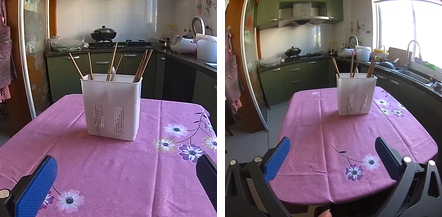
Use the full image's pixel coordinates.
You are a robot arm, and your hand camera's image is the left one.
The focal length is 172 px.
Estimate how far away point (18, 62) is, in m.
1.198
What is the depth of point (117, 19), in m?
2.156
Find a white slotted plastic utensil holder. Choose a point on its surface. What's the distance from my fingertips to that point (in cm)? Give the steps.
Where the fingertips would meet: pixel (125, 157), depth ≈ 12.9 cm
White slotted plastic utensil holder: pixel (111, 108), depth ≈ 40.8 cm
Ahead = object depth - fingertip depth = 40.8 - 12.9 = 27.9 cm
Right of the fingertips ≈ -3.2 cm
Down from the fingertips ≈ -4.2 cm
Total distance = √(ahead² + right² + down²) = √(27.9² + (-3.2)² + (-4.2)²) = 28.4 cm
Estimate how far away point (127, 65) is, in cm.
192.0
